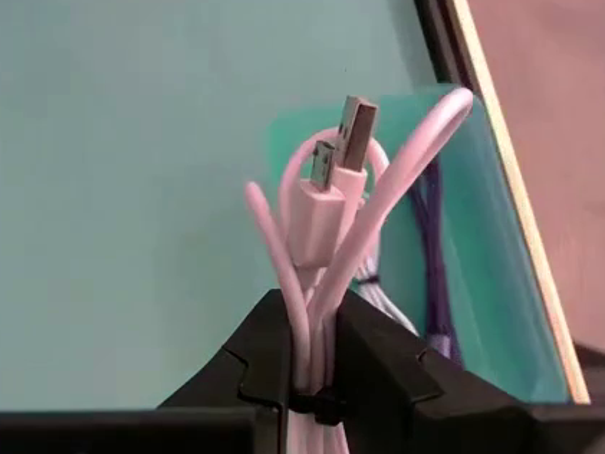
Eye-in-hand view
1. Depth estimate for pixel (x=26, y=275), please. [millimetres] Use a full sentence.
Seen from the camera, pixel (x=26, y=275) lies at a depth of 279 mm.
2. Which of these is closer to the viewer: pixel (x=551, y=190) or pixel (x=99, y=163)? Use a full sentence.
Of pixel (x=99, y=163) and pixel (x=551, y=190), the one nearer the lens is pixel (x=99, y=163).
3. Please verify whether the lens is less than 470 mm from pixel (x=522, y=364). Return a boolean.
true
